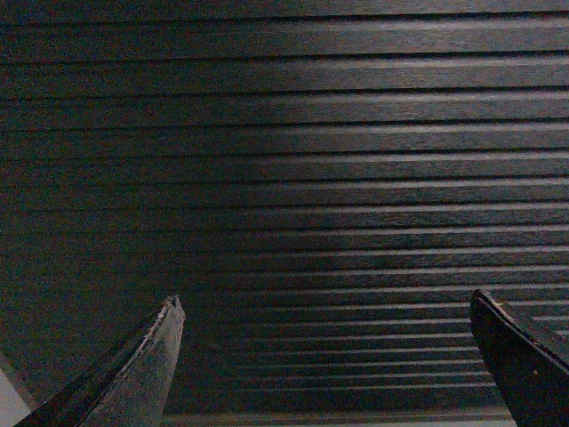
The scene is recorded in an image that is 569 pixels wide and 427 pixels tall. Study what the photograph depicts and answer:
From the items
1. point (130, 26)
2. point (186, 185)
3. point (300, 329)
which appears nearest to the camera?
point (130, 26)

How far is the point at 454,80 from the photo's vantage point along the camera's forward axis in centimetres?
23.9

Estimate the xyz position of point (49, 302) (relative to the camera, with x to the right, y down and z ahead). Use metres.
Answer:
(-0.228, 0.077, 0.332)

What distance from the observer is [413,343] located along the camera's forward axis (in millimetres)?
372

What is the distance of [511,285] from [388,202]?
114 mm

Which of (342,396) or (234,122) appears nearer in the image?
(234,122)

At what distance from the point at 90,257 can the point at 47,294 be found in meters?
0.077

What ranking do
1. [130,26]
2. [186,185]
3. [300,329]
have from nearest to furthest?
1. [130,26]
2. [186,185]
3. [300,329]

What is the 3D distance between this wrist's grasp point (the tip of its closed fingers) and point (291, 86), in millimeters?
177

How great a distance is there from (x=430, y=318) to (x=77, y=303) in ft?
1.094

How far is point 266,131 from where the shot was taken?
0.833 ft

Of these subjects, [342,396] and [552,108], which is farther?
[342,396]

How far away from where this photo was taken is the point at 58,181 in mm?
255

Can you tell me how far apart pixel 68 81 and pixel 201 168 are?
102 millimetres

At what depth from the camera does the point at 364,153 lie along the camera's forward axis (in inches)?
10.41

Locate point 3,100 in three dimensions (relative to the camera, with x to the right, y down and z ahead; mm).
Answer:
(-190, -79, 233)

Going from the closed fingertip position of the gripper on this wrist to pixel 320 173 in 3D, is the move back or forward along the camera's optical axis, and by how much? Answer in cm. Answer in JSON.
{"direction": "forward", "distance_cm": 17.0}

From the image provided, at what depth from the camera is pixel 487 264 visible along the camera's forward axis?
1.028 ft

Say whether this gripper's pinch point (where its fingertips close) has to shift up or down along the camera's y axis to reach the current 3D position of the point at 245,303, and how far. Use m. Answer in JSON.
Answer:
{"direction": "down", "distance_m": 0.056}

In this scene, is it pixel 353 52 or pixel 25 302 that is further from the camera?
pixel 25 302

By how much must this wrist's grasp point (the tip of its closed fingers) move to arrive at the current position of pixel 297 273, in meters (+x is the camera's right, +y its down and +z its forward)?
(-0.005, 0.025, 0.222)

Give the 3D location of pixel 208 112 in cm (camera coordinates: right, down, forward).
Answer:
(-5.8, -7.4, 24.5)

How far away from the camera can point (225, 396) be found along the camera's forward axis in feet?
1.367

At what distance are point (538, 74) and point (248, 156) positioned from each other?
0.203 metres

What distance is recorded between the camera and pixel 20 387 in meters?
0.401

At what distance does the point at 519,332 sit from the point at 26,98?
11.67 inches

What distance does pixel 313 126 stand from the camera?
254 millimetres
